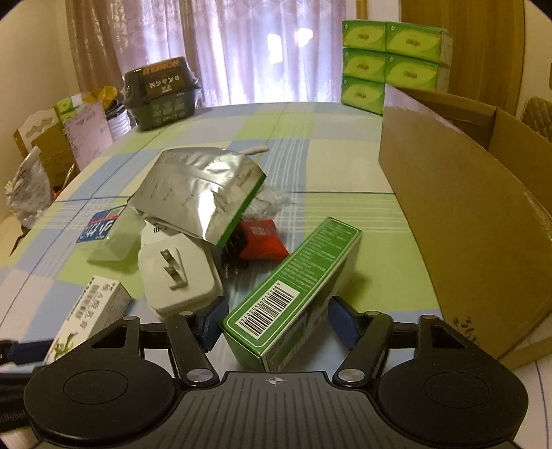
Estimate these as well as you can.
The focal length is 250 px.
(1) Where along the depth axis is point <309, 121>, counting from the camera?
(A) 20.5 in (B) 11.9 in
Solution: (A) 20.5 in
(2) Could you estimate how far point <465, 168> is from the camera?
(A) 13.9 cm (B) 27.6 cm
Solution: (A) 13.9 cm
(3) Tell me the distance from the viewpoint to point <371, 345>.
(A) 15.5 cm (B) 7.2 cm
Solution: (B) 7.2 cm
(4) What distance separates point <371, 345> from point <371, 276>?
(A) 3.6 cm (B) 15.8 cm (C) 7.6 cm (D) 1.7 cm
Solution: (B) 15.8 cm
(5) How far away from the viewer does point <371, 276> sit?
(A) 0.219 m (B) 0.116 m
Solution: (A) 0.219 m
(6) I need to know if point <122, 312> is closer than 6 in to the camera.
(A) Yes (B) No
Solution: (B) No
